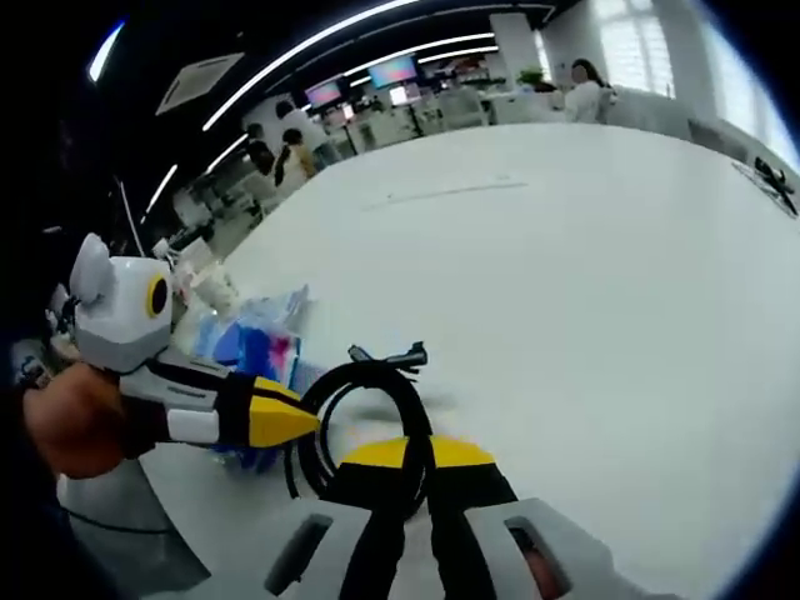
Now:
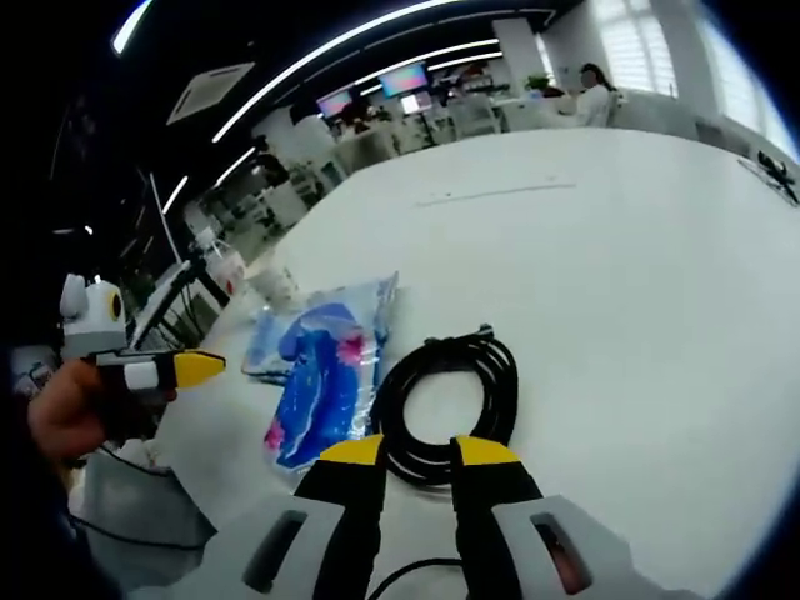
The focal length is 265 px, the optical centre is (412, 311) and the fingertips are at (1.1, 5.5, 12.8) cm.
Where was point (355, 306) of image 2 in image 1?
[271, 318]
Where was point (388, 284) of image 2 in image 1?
[295, 298]
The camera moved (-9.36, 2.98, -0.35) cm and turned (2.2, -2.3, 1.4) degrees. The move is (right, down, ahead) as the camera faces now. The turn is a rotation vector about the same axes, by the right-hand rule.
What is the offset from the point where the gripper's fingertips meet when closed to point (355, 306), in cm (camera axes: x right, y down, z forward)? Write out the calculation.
Same point in image 1: (271, 318)
Lens distortion: too large to triangulate
Estimated depth ≈ 29.7 cm
Right of the camera = (x − centre x) × depth ÷ focal length = (355 − 412) × 29.7 ÷ 265 = -6.4 cm
Down from the camera = (y − centre y) × depth ÷ focal length = (306 − 311) × 29.7 ÷ 265 = -0.6 cm
Offset = (right, down, depth) − fingertips = (-6.4, -0.6, 29.7) − (1.1, 5.5, 12.8) = (-7.5, -6.1, 16.9) cm
Between the fingers? no
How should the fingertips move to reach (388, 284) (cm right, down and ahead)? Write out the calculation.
Same point in image 1: (295, 298)
Lens distortion: too large to triangulate
Estimated depth ≈ 29.3 cm
Right of the camera = (x − centre x) × depth ÷ focal length = (388 − 412) × 29.3 ÷ 265 = -2.7 cm
Down from the camera = (y − centre y) × depth ÷ focal length = (284 − 311) × 29.3 ÷ 265 = -3.0 cm
Offset = (right, down, depth) − fingertips = (-2.7, -3.0, 29.3) − (1.1, 5.5, 12.8) = (-3.8, -8.5, 16.5) cm
Between the fingers? no
